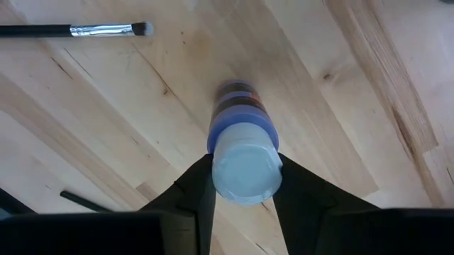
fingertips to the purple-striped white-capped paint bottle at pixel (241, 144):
2.8 centimeters
